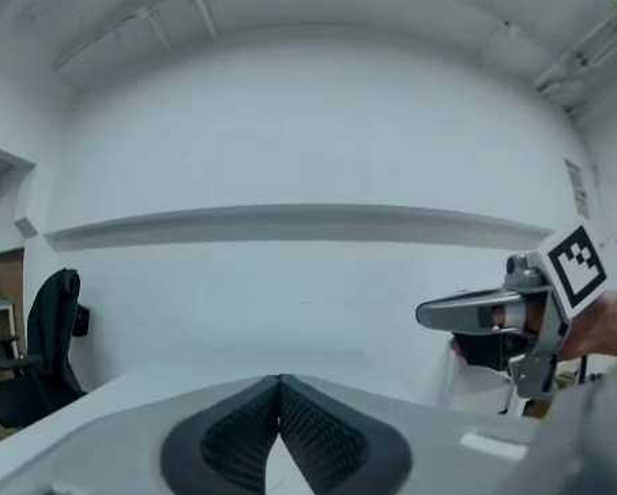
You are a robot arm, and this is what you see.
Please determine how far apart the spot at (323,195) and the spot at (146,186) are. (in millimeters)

Around 1081 mm

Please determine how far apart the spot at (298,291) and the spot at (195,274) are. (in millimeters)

Around 646 mm

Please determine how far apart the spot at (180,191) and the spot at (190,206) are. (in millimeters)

Around 125 mm

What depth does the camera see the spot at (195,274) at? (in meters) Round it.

Around 1.13 m

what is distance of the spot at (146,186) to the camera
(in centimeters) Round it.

Around 105 cm

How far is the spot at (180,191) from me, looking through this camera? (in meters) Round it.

Around 1.04 m

